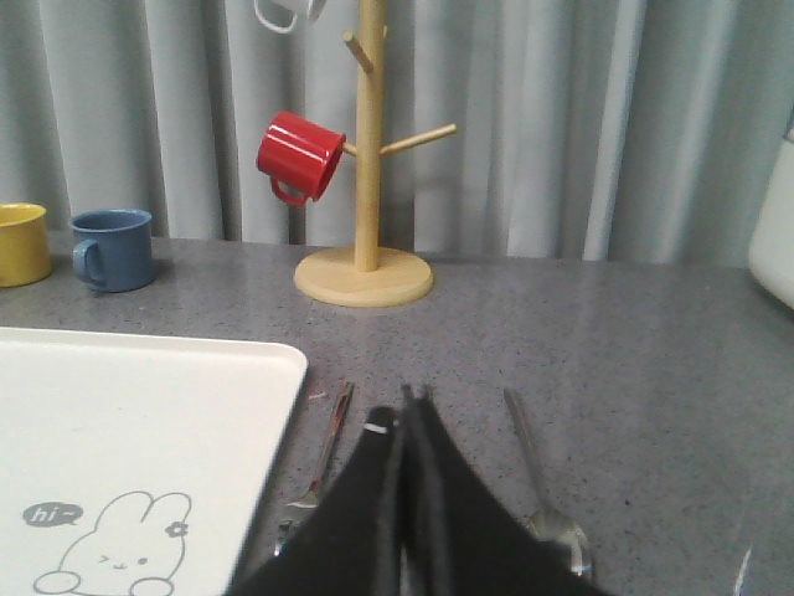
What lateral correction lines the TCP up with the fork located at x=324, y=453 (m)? Left 0.05 m.
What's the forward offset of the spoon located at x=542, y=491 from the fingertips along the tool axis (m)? Around 0.20 m.
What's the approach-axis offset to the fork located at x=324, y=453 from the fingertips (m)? Around 0.23 m.
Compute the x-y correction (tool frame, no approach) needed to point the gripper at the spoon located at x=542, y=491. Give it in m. Right 0.09 m and down 0.17 m.
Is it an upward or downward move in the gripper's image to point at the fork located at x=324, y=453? Down.
